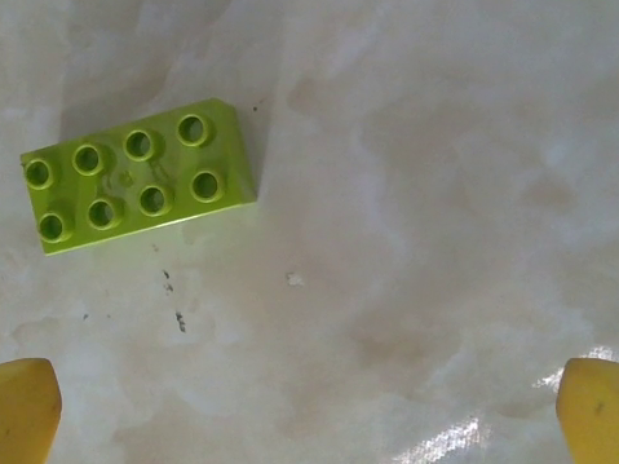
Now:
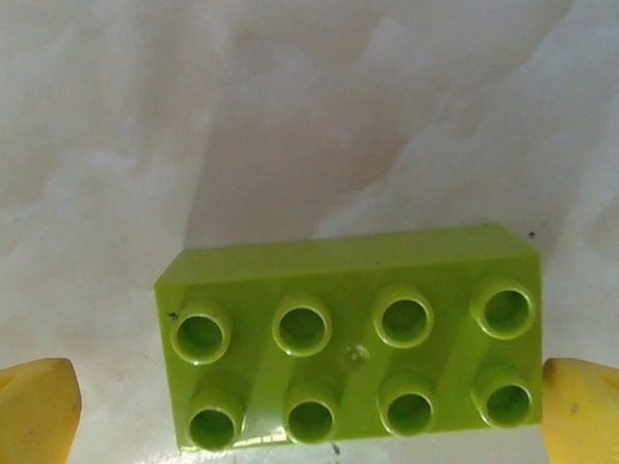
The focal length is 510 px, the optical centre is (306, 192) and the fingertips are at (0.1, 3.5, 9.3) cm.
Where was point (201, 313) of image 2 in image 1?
[37, 159]
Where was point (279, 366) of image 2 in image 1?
[88, 191]
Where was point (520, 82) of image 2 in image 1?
[226, 19]
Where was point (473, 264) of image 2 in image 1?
[175, 110]
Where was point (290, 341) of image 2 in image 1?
[83, 169]
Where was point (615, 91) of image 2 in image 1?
[285, 10]
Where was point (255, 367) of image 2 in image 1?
[76, 195]
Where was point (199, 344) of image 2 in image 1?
[42, 181]
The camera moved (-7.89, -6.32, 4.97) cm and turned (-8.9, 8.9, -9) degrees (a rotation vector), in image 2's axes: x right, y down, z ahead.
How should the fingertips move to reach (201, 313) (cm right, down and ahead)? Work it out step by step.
Same point in image 1: (37, 159)
Lens distortion: small
Without the rotation = (37, 159) rotated by (8.9, -8.9, 9) degrees = (-68, 16)
Disparity in y = 16 − 313 = -297 px
Pixels from centre = 16 − 192 = -176 px
Depth = (focal length × move down − pixels from centre × move ahead) / disparity = (510 × (-6.32) − (-176) × 4.97) / (-297) = (-3223.2 − (-874.72)) / (-297) = -2348.48 / (-297) = 7.9 cm
Right of the camera = (x − centre x) × depth / focal length = (201 − 306) × 7.9 / 510 = -1.6 cm
Down from the camera = (y − centre y) × depth / focal length = (313 − 192) × 7.9 / 510 = 1.9 cm
From the fingertips = (right, down, depth) − fingertips = (-1.6, 1.9, 7.9) − (0.1, 3.5, 9.3) = (-1.7, -1.6, -1.4) cm
Would the fingertips close on that exact spot? no
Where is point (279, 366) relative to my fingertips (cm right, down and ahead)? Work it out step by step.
Same point in image 1: (88, 191)
Lens distortion: small
Without the rotation = (88, 191) rotated by (8.9, -8.9, 9) degrees = (-9, 63)
Disparity in y = 63 − 366 = -303 px
Pixels from centre = 63 − 192 = -129 px
Depth = (focal length × move down − pixels from centre × move ahead) / disparity = (510 × (-6.32) − (-129) × 4.97) / (-303) = (-3223.2 − (-641.13)) / (-303) = -2582.07 / (-303) = 8.5 cm
Right of the camera = (x − centre x) × depth / focal length = (279 − 306) × 8.5 / 510 = -0.5 cm
Down from the camera = (y − centre y) × depth / focal length = (366 − 192) × 8.5 / 510 = 2.9 cm
From the fingertips = (right, down, depth) − fingertips = (-0.5, 2.9, 8.5) − (0.1, 3.5, 9.3) = (-0.6, -0.6, -0.8) cm
Would the fingertips close on that exact spot? yes
